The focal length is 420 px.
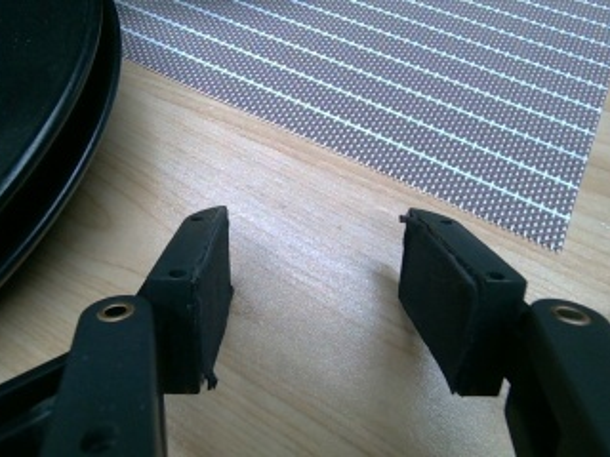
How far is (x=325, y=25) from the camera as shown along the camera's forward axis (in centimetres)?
16.5

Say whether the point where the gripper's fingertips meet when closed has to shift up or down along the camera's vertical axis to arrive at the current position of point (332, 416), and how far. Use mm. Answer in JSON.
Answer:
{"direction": "down", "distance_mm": 36}

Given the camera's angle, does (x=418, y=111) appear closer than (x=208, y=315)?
No

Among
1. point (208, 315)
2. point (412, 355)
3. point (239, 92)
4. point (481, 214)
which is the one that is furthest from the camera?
point (239, 92)

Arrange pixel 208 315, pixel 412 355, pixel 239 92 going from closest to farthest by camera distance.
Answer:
pixel 208 315
pixel 412 355
pixel 239 92

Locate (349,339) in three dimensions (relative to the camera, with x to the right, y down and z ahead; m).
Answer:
(0.011, 0.028, 0.103)

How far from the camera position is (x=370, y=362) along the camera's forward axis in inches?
3.97

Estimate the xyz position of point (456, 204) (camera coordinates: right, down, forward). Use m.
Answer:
(0.045, -0.007, 0.125)

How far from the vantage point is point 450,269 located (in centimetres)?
7.4

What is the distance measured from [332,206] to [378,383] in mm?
50

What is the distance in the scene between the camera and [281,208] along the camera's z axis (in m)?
0.121

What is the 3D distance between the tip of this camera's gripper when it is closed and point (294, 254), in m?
0.006

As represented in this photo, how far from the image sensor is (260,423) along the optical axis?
0.093 meters

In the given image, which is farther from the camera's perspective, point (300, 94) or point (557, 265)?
point (300, 94)

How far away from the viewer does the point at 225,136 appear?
134 millimetres

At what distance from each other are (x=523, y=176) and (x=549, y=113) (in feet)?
0.105

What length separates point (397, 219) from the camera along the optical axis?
12.2cm

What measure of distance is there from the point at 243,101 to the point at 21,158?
0.077 metres

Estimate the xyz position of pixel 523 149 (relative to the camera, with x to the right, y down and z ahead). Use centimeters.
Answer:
(7.0, -2.6, 13.7)

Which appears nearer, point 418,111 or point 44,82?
point 44,82

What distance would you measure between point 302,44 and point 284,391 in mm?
125

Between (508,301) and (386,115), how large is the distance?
0.090m

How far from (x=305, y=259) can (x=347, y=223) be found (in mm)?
17

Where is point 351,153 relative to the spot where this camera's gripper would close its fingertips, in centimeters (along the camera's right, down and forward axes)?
(1.2, -3.1, 2.0)

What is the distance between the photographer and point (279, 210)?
121mm

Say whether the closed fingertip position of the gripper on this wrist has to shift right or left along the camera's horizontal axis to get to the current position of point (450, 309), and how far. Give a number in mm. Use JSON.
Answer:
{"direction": "right", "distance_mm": 23}

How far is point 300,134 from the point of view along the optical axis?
0.136m
